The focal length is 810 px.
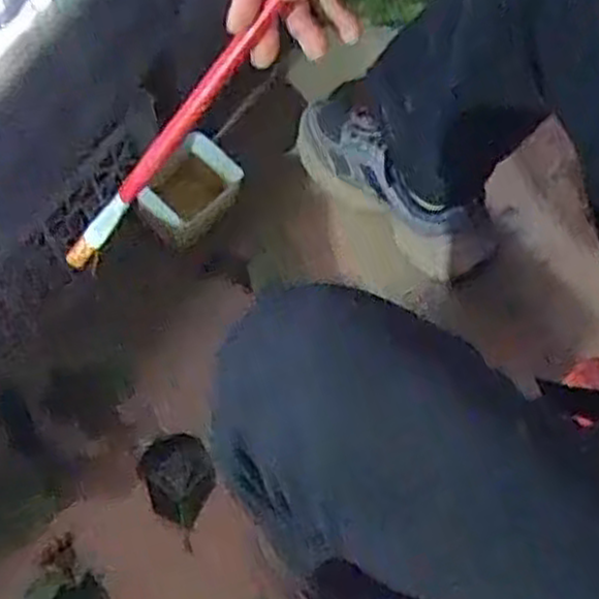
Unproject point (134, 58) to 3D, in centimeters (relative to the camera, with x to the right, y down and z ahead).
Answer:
(-14.7, -21.5, 72.3)

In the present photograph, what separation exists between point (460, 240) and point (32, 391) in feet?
1.465

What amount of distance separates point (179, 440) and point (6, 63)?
390 millimetres

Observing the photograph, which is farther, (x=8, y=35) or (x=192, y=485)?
(x=192, y=485)

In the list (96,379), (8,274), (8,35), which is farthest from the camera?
(96,379)

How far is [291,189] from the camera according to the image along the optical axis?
892mm

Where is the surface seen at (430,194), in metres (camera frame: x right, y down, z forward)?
(0.129, -0.103, 0.800)

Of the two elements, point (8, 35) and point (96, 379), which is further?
point (96, 379)

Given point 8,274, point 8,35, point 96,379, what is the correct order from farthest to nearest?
point 96,379 > point 8,274 > point 8,35

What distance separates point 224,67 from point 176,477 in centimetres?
47.9

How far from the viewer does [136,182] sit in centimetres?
41.5

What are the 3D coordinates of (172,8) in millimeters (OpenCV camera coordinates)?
(-110, -253, 702)

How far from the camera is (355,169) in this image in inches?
34.22

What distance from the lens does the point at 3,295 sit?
0.726 metres

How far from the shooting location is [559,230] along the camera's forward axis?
892 mm

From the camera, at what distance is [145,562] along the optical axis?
0.749 meters

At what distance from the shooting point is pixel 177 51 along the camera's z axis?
76.3cm

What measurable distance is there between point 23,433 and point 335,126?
1.462ft

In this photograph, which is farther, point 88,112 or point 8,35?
point 88,112

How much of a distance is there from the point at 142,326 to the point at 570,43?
509mm

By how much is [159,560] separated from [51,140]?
389 millimetres

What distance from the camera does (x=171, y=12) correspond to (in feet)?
2.322

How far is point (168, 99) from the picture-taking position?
32.25 inches
